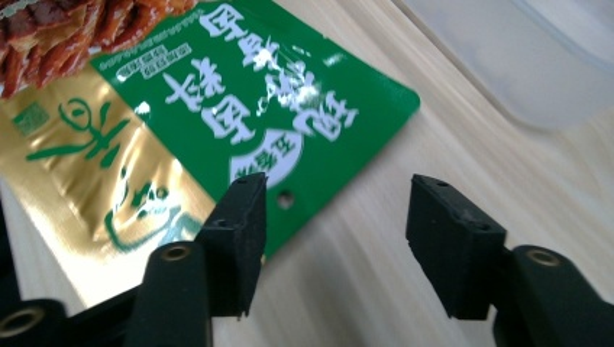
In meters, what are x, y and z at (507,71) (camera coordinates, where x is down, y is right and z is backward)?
(-0.048, 0.093, -0.144)

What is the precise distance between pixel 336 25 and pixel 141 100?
11.7cm

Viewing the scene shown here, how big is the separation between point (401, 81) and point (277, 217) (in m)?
0.10

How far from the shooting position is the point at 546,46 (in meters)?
0.12

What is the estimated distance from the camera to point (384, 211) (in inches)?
5.58

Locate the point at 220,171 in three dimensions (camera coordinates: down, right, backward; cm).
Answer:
(-0.1, -3.8, -14.1)

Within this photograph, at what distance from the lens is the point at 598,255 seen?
0.446ft

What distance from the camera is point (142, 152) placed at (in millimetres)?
146

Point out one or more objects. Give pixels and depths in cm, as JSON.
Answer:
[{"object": "pouch", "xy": [239, 109], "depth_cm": 15.2}]

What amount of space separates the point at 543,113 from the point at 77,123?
219mm

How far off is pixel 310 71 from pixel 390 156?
0.06 metres

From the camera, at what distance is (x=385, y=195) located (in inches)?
5.69

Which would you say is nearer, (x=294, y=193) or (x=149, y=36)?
(x=294, y=193)

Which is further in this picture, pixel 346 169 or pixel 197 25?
pixel 197 25

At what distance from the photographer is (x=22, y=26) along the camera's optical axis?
14.8 centimetres

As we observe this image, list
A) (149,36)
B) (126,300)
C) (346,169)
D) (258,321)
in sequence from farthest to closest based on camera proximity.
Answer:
(149,36) → (346,169) → (258,321) → (126,300)

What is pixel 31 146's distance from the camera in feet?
0.49

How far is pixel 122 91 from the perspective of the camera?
6.16 inches
